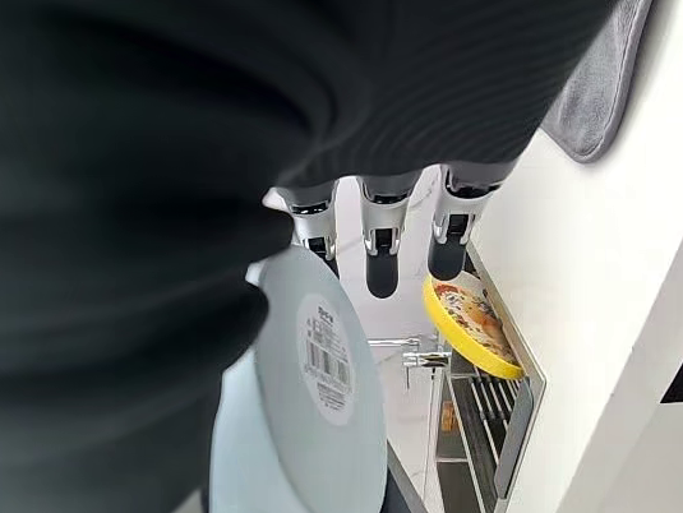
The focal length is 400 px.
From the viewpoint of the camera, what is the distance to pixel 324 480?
0.093 m

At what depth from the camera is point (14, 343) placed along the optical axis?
0.156 ft

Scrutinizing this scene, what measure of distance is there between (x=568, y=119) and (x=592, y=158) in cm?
5.5

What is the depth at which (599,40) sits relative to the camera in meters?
0.333

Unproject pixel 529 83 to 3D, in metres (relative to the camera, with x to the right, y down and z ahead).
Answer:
(0.033, -0.031, 0.074)

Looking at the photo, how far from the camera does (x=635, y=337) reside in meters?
0.288

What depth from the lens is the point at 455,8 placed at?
5.7 cm

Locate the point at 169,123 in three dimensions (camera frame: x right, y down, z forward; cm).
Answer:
(-2.0, -1.5, 4.7)

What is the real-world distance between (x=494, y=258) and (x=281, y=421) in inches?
20.88

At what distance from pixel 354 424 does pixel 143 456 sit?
0.063 m

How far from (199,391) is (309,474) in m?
0.042

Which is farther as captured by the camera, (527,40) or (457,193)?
(457,193)

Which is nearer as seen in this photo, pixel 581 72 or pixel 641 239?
pixel 641 239

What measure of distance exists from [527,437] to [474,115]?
46.0cm

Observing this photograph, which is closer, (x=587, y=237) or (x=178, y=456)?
(x=178, y=456)

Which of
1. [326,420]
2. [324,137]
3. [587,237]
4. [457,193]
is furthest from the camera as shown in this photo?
[587,237]

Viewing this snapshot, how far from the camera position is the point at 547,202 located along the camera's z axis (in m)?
0.426

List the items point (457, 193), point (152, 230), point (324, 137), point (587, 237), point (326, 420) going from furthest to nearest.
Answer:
point (587, 237) > point (457, 193) > point (326, 420) > point (324, 137) > point (152, 230)

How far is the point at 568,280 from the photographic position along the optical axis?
368mm

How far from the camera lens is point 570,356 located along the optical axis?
1.178ft

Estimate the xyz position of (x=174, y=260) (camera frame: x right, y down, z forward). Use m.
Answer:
(-0.022, 0.001, 0.053)

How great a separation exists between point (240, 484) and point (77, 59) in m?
0.080

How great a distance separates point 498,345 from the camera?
464 millimetres
